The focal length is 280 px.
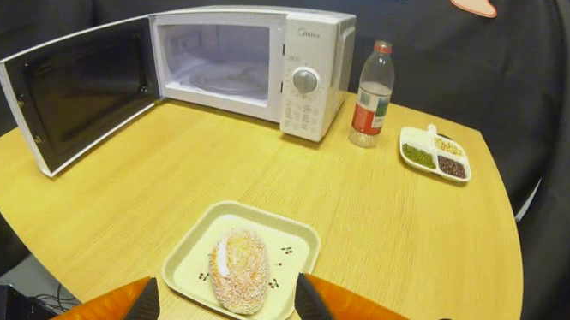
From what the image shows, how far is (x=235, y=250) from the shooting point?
0.242 m

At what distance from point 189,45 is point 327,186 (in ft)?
1.577

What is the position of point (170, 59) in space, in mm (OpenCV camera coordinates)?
(-245, -260, 536)

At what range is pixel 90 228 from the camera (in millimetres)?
273

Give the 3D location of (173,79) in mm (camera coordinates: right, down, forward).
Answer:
(-248, -216, 569)

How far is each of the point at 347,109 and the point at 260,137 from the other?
10.64 inches

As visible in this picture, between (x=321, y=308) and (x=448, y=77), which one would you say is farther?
(x=448, y=77)

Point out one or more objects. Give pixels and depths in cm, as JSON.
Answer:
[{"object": "small divided snack dish", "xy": [435, 154], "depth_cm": 48.3}, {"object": "oval sprinkled bread", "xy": [240, 269], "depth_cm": 22.7}, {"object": "pale square plate", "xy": [193, 257], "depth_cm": 27.5}, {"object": "white microwave", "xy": [304, 68], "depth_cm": 40.6}, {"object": "plastic bottle", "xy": [373, 98], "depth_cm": 45.0}, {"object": "wooden table", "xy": [377, 222], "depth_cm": 35.0}]

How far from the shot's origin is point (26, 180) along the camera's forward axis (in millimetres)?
314

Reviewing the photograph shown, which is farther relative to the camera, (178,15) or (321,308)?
(178,15)

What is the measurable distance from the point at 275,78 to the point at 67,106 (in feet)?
1.189

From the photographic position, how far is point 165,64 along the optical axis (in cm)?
52.9

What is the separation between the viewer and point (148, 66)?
1.659 feet

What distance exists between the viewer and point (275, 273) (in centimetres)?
27.2

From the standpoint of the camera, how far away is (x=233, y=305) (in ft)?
0.692

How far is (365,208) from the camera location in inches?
14.66

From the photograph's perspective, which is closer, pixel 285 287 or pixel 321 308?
pixel 321 308

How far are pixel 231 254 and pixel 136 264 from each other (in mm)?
115
